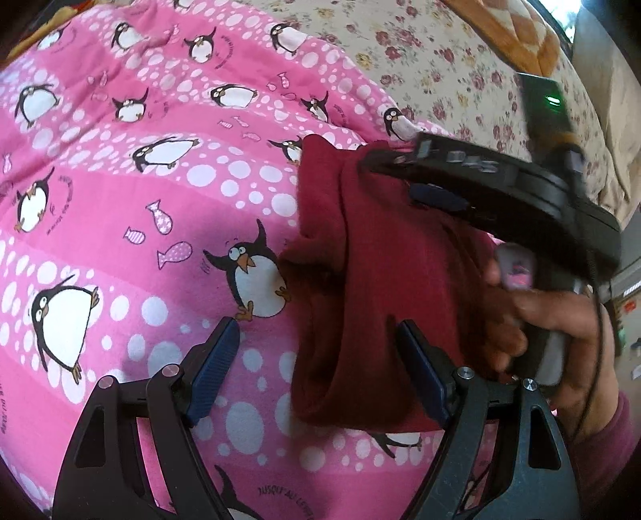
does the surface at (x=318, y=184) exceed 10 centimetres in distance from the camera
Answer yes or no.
yes
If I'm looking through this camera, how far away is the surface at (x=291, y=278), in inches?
Roughly 5.5 inches.
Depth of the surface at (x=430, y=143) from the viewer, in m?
Estimated at 0.107 metres.
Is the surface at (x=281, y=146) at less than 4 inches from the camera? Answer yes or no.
no
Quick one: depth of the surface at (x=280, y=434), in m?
The surface at (x=280, y=434) sits about 0.094 metres away.
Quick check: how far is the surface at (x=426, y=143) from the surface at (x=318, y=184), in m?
0.081 metres or so.
